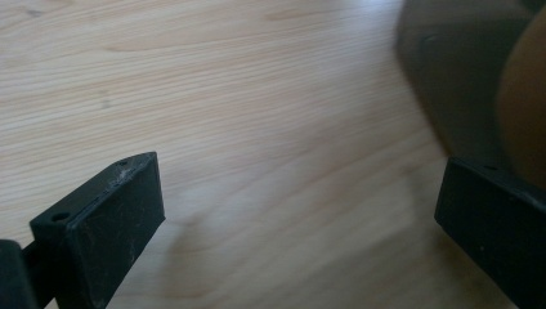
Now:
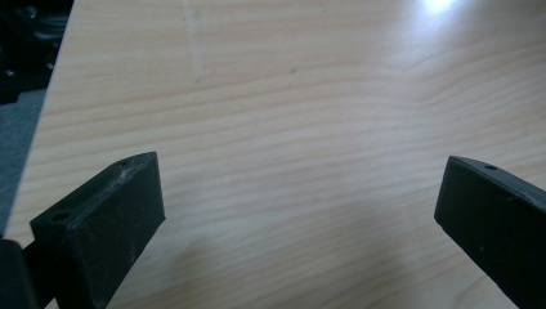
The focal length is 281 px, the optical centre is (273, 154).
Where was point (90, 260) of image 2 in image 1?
on the gripper
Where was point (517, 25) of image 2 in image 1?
[377, 106]
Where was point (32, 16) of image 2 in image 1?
out of view
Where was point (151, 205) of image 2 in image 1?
on the gripper
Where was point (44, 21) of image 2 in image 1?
out of view
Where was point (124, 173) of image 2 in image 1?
on the gripper
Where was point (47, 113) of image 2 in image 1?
out of view
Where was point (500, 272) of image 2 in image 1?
on the gripper
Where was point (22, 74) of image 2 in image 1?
out of view
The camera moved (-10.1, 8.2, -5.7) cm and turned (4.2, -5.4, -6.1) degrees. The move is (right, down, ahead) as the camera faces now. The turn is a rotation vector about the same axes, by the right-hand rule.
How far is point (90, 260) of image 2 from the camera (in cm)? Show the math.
In image 1: it moves with the camera, so can't triangulate
Depth by eye ≈ 5.8 cm
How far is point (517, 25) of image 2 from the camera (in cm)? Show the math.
In image 1: (377, 106)
Lens distortion: small
With the camera's turn undone = (377, 106) rotated by (-4.2, 5.4, 6.1) degrees = (411, 138)
Disparity in y = 138 − 25 = 113 px
Pixels from centre = 138 − 154 = -16 px
Depth = (focal length × move down − pixels from centre × move ahead) / disparity = (281 × 8.2 − (-16) × (-5.7)) / 113 = (2304.2 − 91.2) / 113 = 2213 / 113 = 19.6 cm
